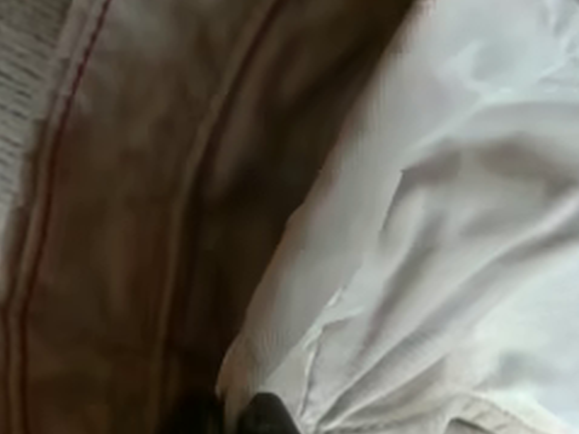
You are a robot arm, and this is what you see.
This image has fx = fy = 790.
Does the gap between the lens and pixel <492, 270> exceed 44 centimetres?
no
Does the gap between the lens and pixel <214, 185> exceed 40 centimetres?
no
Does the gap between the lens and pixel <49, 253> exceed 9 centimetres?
yes
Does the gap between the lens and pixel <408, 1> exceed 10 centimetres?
yes
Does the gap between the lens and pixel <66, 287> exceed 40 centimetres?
no
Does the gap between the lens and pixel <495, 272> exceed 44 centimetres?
no
